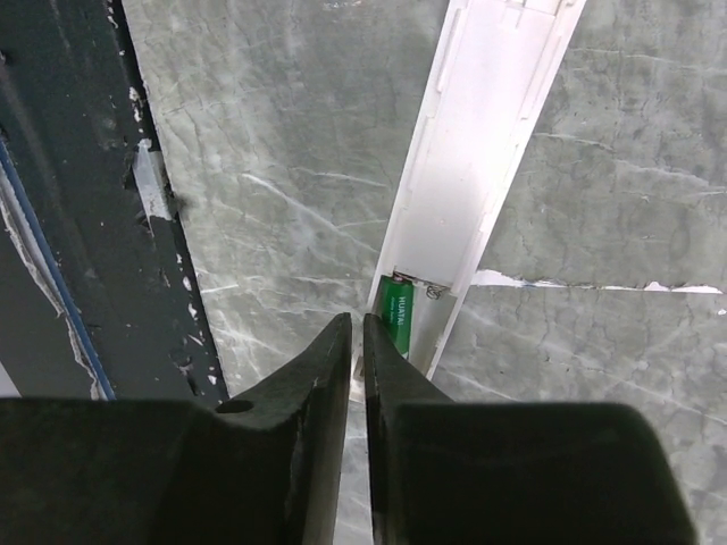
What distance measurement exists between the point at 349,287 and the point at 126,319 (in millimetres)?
106

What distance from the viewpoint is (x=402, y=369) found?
9.6 cm

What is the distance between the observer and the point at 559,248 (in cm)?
14.9

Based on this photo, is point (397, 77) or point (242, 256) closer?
point (397, 77)

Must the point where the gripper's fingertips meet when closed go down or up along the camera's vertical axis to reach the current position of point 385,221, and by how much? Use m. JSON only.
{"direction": "up", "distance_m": 0.035}

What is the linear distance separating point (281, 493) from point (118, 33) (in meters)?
0.149

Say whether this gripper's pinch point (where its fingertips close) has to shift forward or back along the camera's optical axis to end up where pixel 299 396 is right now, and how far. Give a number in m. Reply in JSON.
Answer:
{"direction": "back", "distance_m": 0.068}

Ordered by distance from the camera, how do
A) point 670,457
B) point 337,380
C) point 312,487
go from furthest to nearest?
point 670,457 → point 337,380 → point 312,487

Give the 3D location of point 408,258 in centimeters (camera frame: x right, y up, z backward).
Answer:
(1.1, 0.4, -13.8)

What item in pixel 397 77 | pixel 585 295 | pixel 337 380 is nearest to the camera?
pixel 337 380

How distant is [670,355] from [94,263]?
0.229m

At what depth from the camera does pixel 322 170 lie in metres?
0.150

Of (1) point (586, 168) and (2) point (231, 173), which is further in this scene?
(2) point (231, 173)

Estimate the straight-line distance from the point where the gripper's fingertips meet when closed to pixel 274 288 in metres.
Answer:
0.045

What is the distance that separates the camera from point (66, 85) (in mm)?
150

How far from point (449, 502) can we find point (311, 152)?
133 millimetres

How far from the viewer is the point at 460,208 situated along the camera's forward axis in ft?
0.415

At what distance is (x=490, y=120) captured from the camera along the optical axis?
0.116 meters

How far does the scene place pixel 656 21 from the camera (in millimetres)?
115

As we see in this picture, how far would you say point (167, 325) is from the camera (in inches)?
7.72

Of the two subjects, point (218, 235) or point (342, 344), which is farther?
point (218, 235)

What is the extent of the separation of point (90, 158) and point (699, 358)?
23.3 cm

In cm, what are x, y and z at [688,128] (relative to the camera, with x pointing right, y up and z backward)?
(9.0, 4.0, -12.5)

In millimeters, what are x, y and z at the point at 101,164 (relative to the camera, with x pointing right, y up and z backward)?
(-99, 39, -163)

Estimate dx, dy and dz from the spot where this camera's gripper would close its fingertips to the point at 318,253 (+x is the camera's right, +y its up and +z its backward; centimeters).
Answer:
(-1.4, 2.5, -1.7)

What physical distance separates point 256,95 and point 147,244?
0.255 feet

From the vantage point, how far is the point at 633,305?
15.4 cm
